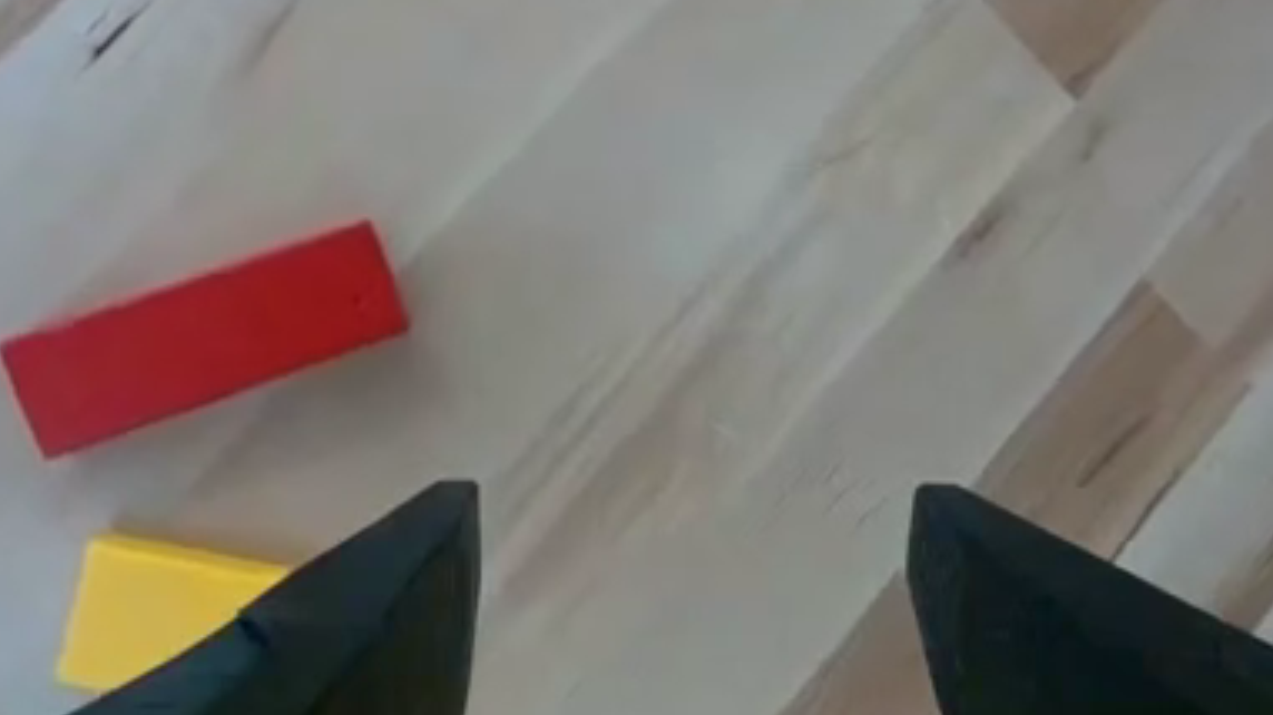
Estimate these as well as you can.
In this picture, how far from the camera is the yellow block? 8.4 in.
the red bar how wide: 1.0 in.
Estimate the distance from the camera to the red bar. 8.5 in.
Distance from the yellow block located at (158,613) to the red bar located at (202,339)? 2.2 in.
